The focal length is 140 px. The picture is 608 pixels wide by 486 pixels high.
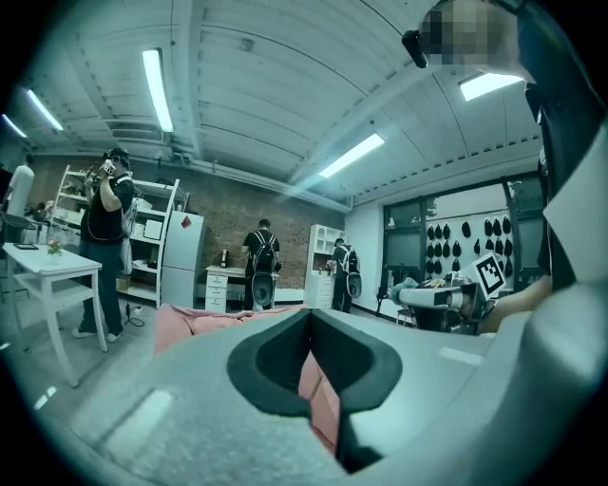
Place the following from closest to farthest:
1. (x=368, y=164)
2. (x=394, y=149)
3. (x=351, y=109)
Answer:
(x=351, y=109)
(x=394, y=149)
(x=368, y=164)

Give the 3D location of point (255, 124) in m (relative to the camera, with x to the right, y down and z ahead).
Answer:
(-0.754, -1.656, 1.671)

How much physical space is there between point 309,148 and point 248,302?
2.576 meters

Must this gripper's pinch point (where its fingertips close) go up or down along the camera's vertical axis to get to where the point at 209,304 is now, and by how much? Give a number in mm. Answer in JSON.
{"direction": "down", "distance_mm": 990}

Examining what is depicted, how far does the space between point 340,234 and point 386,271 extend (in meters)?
1.384

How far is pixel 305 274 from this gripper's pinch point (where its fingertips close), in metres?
3.340

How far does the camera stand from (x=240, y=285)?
253.3cm

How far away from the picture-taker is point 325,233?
10.939ft

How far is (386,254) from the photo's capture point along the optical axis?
9.891ft

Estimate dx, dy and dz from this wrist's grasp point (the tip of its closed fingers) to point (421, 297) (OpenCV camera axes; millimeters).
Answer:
(161, 33, 62)

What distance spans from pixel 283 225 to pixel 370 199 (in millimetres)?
2146

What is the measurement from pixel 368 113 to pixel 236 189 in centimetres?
264.5

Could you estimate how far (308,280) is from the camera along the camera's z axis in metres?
3.163

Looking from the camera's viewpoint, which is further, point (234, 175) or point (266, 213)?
point (266, 213)

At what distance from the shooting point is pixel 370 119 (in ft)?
4.556

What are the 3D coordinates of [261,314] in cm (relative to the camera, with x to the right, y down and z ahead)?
(-19.5, 32.1, 55.4)

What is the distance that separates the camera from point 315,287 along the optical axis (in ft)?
9.353

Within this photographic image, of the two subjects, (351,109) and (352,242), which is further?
(352,242)

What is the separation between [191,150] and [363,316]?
453.6cm

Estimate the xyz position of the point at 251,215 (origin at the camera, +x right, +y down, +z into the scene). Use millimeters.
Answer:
(-1168, -492, 2846)

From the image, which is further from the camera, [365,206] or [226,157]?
[365,206]

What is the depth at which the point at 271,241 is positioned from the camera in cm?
206.2

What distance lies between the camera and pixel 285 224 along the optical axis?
3203 mm

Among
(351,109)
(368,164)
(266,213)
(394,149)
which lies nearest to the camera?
(351,109)

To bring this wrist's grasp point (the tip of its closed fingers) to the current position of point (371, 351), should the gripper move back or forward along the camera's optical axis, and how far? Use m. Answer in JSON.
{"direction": "back", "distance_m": 0.056}

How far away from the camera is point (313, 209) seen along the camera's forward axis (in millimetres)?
3589

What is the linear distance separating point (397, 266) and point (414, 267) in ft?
1.236
